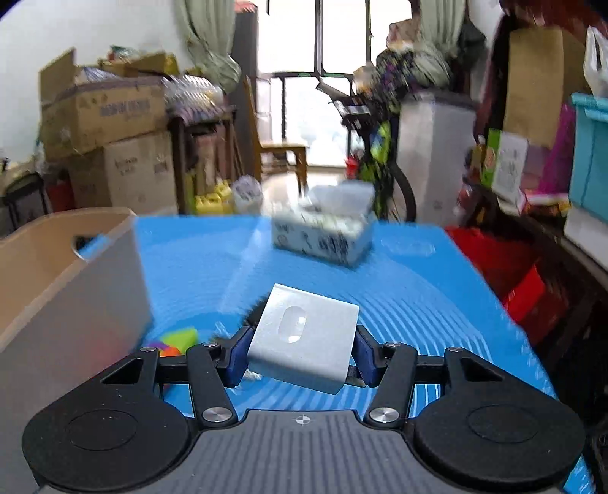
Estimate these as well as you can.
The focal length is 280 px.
### Please estimate how far the blue mat at (418, 289) lies from the white box-shaped charger at (304, 338). Give it in inches.
~10.2 in

### Depth to the white box-shaped charger at (304, 338), please. Give it in inches.
~4.5 in

### From this vantage point, how far off is the small multicoloured toy at (177, 340) (inches)?
~9.2 in

### Farther one, the patterned tissue box at (323, 236) or the spot at pixel (320, 140)?
The spot at pixel (320, 140)

### Give the range difference of the spot at pixel (114, 171) relative to the blue mat at (418, 289). Give it in inches.
~16.9 in

### Estimate the camera's range to the spot at pixel (465, 168). Give it in inches.
~43.9 in

### Check if the spot at pixel (439, 205) is closer to camera than the spot at pixel (90, 269).
No

